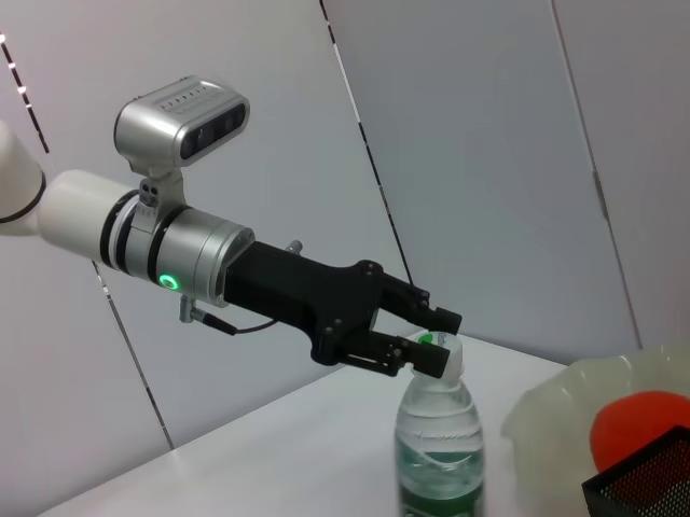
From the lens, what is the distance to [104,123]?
802 mm

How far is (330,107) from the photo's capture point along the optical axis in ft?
3.031

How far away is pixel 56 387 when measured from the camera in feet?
2.644

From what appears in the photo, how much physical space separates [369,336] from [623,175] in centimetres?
30.8

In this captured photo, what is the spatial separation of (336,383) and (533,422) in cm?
39.7

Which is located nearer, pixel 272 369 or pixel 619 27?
pixel 619 27

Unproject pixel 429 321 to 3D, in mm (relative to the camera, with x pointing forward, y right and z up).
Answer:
(433, 51, -41)

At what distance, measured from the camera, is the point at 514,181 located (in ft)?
2.301

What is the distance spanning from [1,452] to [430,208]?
60.9 centimetres

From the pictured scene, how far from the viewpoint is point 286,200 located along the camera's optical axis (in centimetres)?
90.9

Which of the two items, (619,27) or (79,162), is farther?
(79,162)

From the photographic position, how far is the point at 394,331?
1003 millimetres

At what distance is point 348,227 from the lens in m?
0.953

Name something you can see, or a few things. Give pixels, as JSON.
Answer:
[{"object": "clear plastic bottle", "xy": [436, 442]}]

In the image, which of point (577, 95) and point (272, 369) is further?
point (272, 369)

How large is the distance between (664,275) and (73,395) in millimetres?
680

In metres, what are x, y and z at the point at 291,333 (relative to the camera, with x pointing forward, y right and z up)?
(0.929, -0.086, -0.105)

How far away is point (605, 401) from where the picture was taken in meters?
0.568
